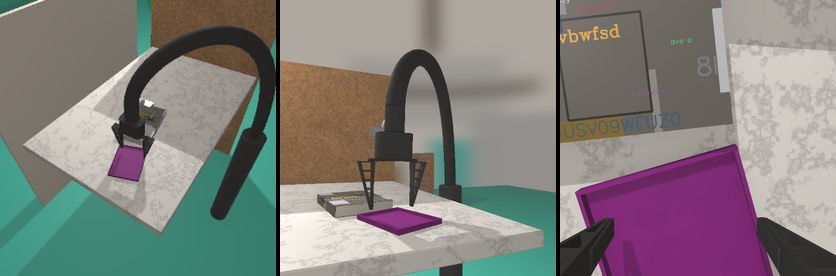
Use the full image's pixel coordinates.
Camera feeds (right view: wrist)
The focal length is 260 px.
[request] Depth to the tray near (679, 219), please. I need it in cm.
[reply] About 17.8 cm
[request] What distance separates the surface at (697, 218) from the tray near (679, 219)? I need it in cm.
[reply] About 1.2 cm
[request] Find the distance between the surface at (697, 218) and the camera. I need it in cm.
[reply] About 17.8 cm
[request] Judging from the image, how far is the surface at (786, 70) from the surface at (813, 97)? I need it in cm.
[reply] About 2.5 cm
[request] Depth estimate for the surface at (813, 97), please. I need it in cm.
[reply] About 17.8 cm
